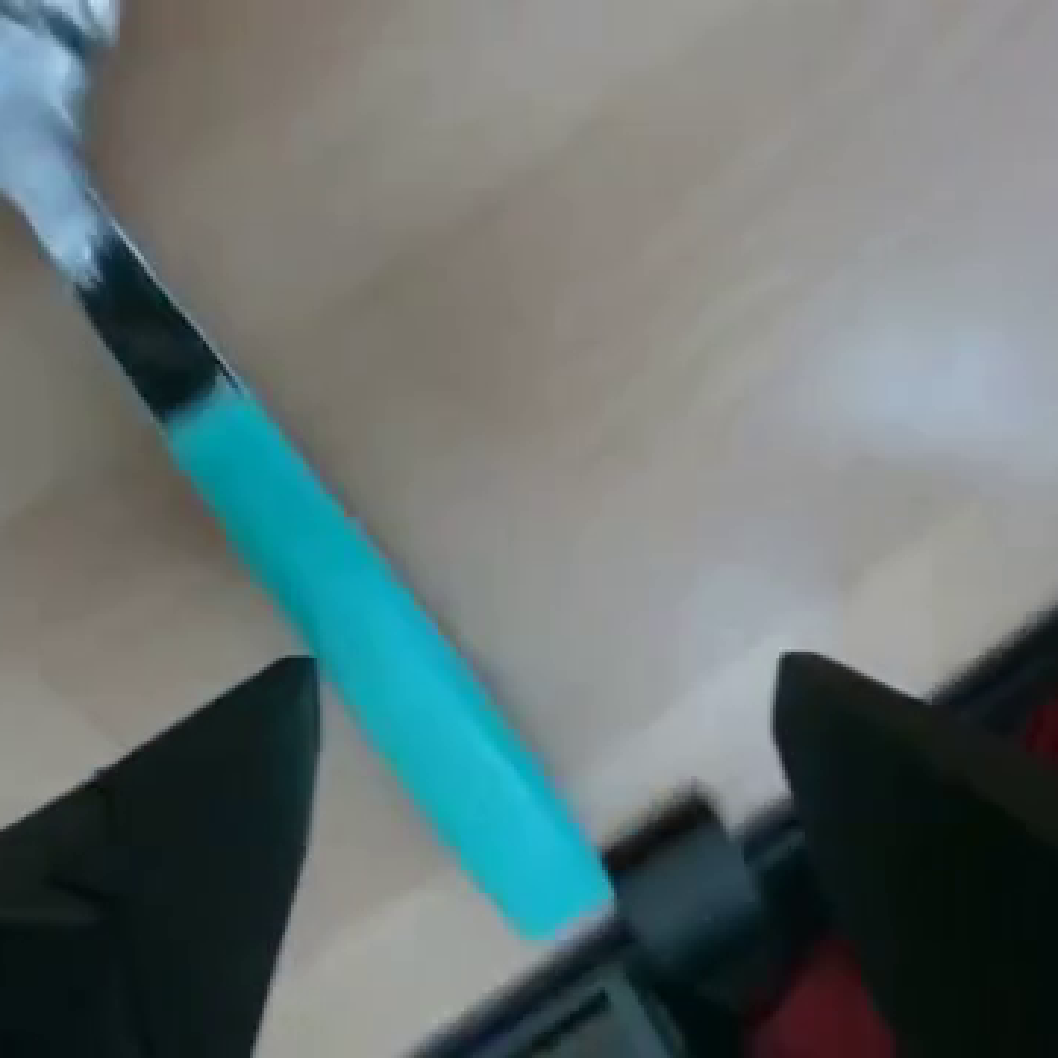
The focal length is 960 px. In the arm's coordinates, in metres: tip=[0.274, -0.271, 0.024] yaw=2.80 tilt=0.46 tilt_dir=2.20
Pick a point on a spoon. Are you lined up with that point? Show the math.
Spoon: at (213, 468)
Spot straight below the gripper: (463, 566)
Offset right in the image ≈ -0.031 m
Offset up in the image ≈ 0.024 m
Image right, in the arm's axes = (cos(yaw), sin(yaw)) = (cos(2.80), sin(2.80)) = (-0.942, 0.335)
Image up, in the arm's axes = (-sin(yaw), cos(yaw)) = (-0.335, -0.942)
Move = offset right × image right + offset up × image up = -0.031 × (-0.942, 0.335) + 0.024 × (-0.335, -0.942) = (0.021, -0.033) m
Goal = tip + move = (0.274, -0.271) + (0.021, -0.033) = (0.295, -0.304) m
Distance to move = √(0.021² + (-0.033)²) = 0.039 m
Lined up (within 0.02 m)? 0.039 ≥ 0.02, so no
